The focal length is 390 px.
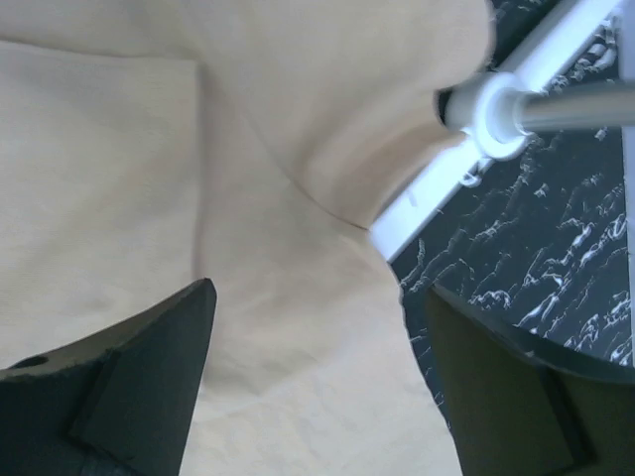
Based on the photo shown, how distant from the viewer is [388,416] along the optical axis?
0.333 meters

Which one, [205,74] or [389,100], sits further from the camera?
[389,100]

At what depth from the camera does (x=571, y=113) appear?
215 mm

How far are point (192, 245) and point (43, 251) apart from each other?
6.6 cm

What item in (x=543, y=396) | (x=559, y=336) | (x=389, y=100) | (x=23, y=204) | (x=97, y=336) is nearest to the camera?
(x=543, y=396)

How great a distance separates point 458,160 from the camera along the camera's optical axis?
0.254 metres

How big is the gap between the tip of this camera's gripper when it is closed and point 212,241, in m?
0.087

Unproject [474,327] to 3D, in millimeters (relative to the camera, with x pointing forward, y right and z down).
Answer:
(101, 40, 22)

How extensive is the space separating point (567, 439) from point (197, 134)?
18.7 centimetres

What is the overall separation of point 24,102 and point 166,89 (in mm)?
56

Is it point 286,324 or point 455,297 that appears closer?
point 455,297

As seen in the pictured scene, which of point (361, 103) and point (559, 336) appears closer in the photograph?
point (361, 103)

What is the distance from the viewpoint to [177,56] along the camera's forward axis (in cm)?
18.0

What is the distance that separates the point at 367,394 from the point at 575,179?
0.284 m

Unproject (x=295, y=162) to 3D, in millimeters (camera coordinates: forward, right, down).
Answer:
(221, -15, -45)

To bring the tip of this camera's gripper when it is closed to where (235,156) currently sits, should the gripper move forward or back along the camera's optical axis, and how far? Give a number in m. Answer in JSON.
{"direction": "forward", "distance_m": 0.057}

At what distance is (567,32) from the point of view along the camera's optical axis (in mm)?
277

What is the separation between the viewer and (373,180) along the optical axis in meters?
0.228

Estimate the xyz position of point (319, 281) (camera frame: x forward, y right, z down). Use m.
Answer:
(0.240, -0.001, 0.024)

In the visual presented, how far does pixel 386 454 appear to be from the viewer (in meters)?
0.347

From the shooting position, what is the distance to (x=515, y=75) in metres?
0.255

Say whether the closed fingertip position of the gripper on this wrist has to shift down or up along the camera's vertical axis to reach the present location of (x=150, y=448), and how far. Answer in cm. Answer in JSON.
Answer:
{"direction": "down", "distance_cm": 3.1}

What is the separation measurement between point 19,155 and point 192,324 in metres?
0.110

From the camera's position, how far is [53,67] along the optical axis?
6.21 inches

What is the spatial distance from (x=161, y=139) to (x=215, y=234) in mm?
56

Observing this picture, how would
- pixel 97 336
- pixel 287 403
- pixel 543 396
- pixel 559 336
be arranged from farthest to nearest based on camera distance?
1. pixel 559 336
2. pixel 287 403
3. pixel 97 336
4. pixel 543 396

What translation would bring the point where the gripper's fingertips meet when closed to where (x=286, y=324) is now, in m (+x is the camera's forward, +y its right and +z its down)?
(0.098, -0.021, 0.033)
